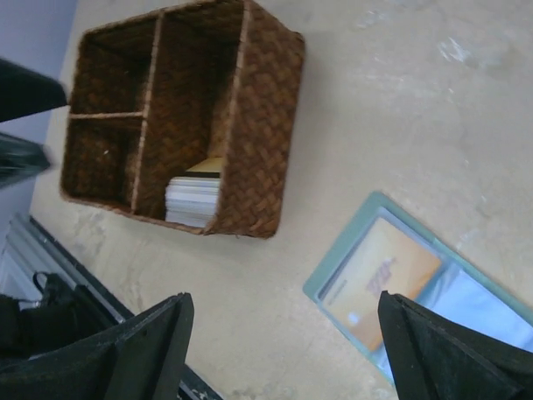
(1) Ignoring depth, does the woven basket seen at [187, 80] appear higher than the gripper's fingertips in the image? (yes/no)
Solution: Yes.
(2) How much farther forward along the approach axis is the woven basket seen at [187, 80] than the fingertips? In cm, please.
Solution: 28.1
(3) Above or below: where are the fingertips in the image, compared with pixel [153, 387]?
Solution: Above.
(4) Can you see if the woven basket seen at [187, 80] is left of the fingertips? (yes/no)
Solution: Yes.
